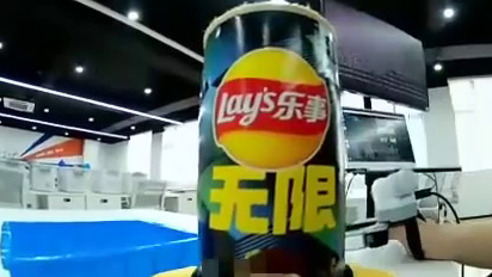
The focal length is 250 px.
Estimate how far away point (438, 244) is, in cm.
30.4
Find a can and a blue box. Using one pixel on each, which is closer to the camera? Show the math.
Can: at (270, 180), depth ≈ 7.4 cm
Blue box: at (77, 272), depth ≈ 12.6 cm
Compare the depths: 7.4 < 12.6
Closer: can
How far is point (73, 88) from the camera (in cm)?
391.0
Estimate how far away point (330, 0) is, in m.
0.81
